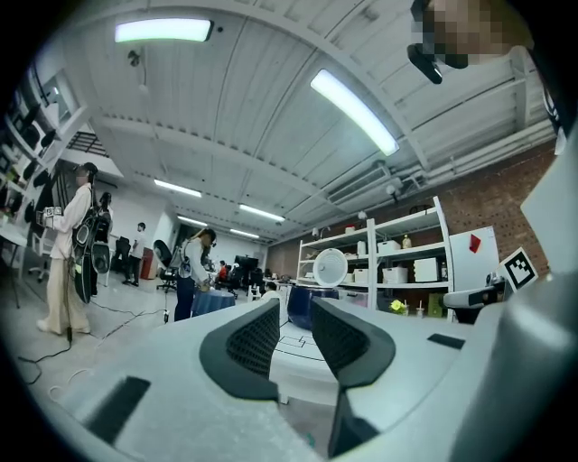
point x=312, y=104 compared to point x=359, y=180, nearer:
Point x=312, y=104
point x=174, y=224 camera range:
14.8 ft
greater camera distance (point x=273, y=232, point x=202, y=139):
Point x=273, y=232
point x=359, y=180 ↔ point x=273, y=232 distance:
14.0 ft
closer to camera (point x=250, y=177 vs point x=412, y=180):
Point x=412, y=180
